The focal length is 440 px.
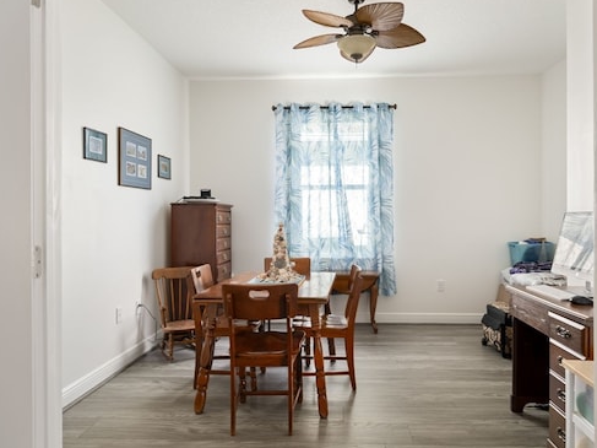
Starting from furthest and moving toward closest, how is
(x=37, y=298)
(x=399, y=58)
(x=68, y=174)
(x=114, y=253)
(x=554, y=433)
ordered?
(x=399, y=58) → (x=114, y=253) → (x=68, y=174) → (x=554, y=433) → (x=37, y=298)

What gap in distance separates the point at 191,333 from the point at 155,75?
8.35ft

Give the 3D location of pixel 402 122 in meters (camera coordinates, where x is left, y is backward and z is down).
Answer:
(-1.22, -5.13, -1.19)

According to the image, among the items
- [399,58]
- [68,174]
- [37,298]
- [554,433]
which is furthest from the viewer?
[399,58]

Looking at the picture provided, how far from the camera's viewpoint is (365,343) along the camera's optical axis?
4371 millimetres

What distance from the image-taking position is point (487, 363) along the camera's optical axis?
3.63 m

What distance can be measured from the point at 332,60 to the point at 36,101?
12.4 ft

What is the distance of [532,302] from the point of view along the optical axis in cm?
228

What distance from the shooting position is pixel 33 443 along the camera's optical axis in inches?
49.1

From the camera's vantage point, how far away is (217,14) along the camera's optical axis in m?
3.62

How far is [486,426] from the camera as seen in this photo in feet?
8.22

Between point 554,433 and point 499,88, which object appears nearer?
point 554,433

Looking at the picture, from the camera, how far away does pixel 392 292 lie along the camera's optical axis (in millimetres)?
5088

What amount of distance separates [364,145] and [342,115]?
1.39ft

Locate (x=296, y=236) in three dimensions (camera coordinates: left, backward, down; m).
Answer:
(0.02, -5.15, 0.14)

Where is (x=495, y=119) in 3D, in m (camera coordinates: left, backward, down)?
(-2.29, -5.04, -1.21)

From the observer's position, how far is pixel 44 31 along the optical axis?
132 cm

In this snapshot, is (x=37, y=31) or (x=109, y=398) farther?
(x=109, y=398)

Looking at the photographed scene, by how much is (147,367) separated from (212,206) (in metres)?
1.64

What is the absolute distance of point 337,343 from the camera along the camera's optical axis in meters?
4.43

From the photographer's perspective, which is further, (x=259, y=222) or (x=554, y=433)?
(x=259, y=222)

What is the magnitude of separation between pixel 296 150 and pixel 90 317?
2.82 meters

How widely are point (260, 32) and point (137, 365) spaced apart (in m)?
3.07
